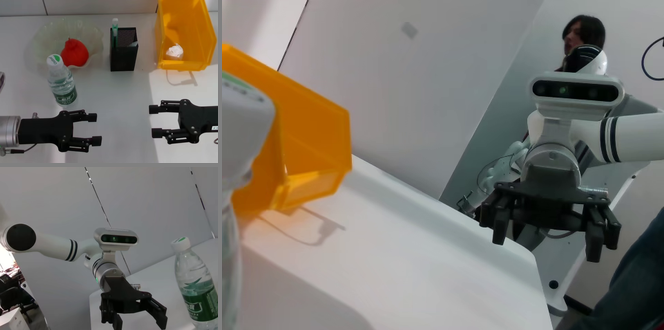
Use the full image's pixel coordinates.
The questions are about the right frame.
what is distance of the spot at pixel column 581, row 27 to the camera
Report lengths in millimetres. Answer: 2145 mm
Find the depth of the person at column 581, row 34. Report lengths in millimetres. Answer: 2149 mm
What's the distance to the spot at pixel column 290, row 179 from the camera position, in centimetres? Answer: 39 cm
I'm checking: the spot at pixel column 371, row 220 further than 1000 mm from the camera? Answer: No
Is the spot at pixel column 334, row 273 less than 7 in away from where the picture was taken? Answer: No
